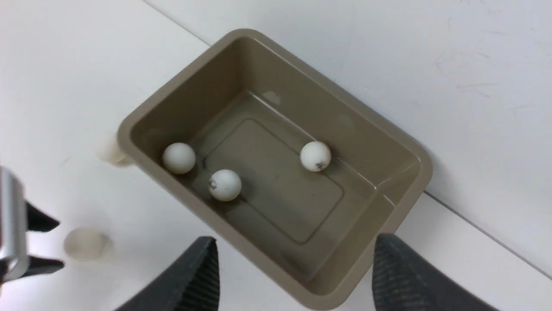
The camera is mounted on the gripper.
The camera is separated from the surface at (x=305, y=221) by 50.3 centimeters.
The scene depth at the bin at (x=202, y=103) is 51.0 centimeters.
From the viewpoint of this photo, the surface at (x=273, y=298) is 46.2 centimeters away.
In this image, the surface at (x=42, y=207) is behind the surface at (x=515, y=121) by roughly 11.2 centimeters.
The surface at (x=84, y=99) is at a depth of 53.9 centimeters.
distance from the surface at (x=308, y=38) to the bin at (x=202, y=103) is roughly 15.9 centimeters
